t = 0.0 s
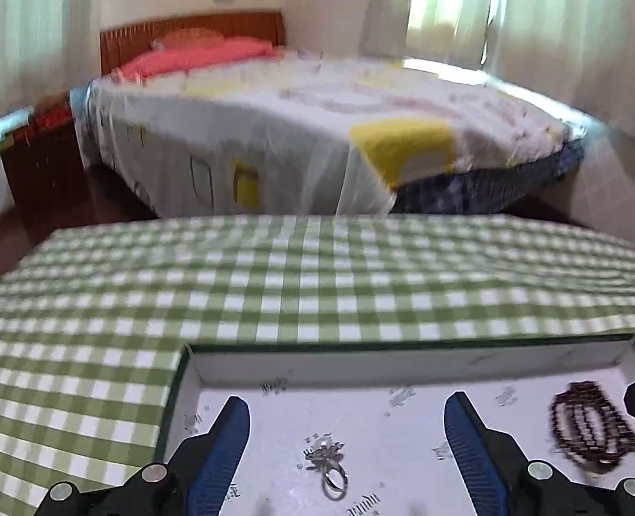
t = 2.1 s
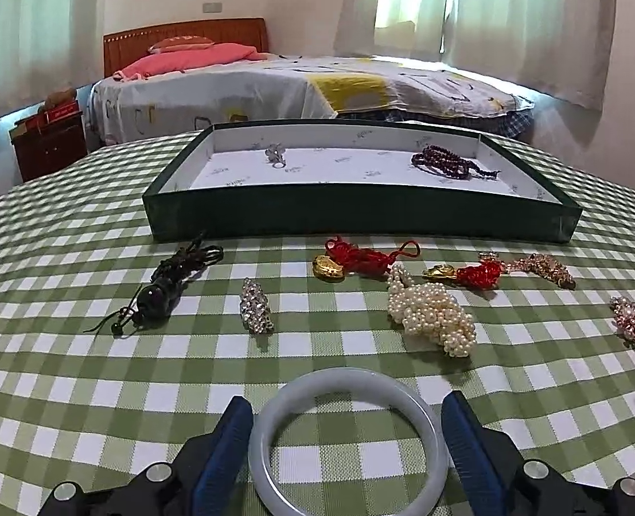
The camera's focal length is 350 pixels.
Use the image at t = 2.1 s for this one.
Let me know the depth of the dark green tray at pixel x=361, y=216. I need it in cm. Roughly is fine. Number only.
23
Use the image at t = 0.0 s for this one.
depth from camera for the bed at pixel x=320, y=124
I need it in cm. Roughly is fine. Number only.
45
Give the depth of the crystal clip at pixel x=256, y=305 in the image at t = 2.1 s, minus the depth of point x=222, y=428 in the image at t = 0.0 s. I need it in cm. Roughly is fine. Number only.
9
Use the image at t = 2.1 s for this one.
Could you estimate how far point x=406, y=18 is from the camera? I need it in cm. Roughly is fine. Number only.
164
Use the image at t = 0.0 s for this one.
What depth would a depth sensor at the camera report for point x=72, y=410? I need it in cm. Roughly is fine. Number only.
18
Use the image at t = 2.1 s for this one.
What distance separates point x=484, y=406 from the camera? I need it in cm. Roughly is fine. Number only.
12
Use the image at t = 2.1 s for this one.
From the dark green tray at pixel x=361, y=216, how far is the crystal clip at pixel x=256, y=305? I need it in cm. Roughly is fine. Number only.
10
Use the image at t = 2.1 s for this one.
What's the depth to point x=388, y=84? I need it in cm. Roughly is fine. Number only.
74
